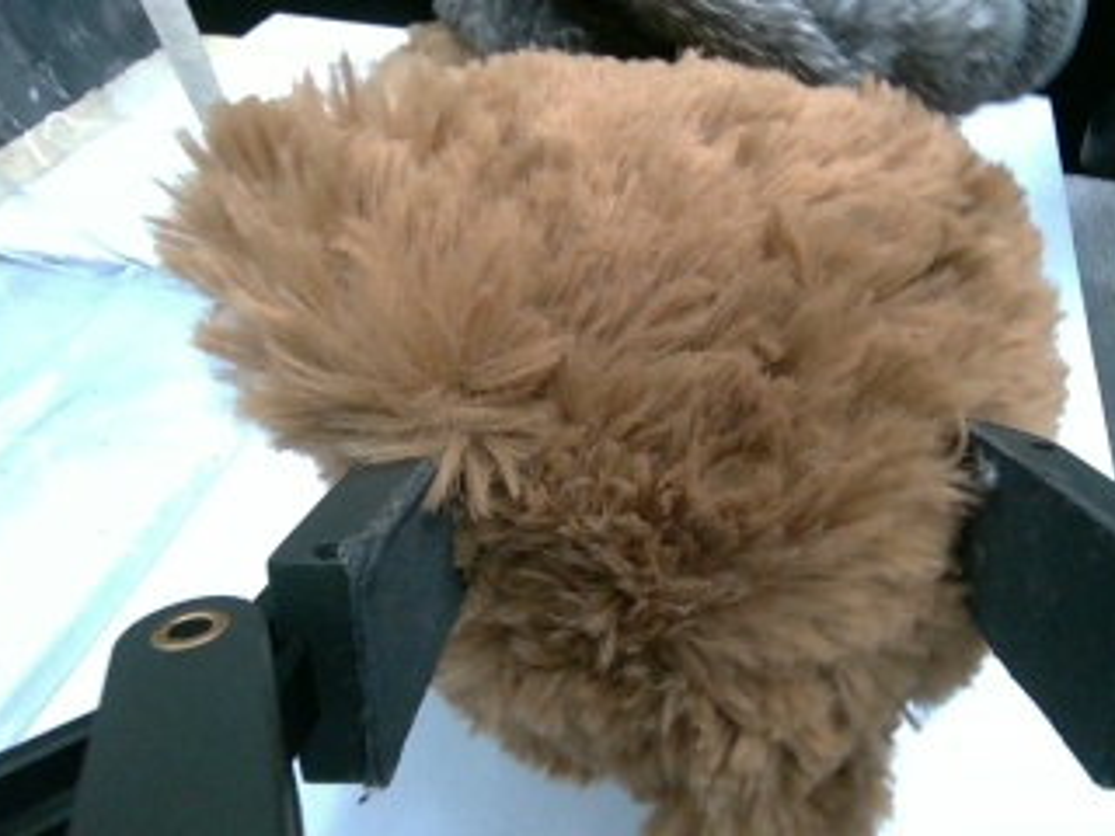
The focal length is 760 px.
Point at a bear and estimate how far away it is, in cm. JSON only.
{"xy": [653, 402], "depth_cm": 8.6}
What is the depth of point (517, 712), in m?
0.096
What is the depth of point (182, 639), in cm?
6.3
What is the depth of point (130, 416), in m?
0.274
